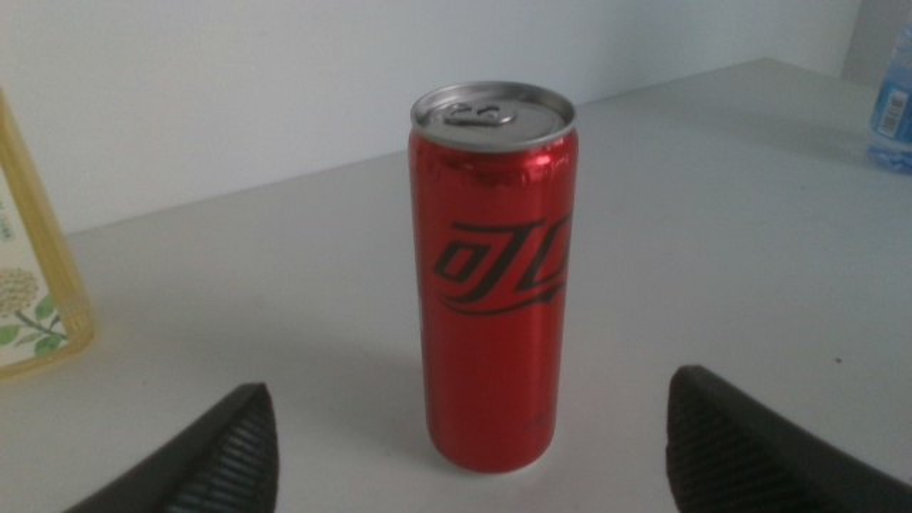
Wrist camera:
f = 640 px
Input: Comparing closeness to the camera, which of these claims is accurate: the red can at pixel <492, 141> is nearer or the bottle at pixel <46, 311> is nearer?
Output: the red can is nearer
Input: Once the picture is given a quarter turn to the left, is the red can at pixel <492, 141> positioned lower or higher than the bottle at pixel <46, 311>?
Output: higher
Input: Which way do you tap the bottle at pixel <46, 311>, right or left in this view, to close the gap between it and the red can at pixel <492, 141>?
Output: right
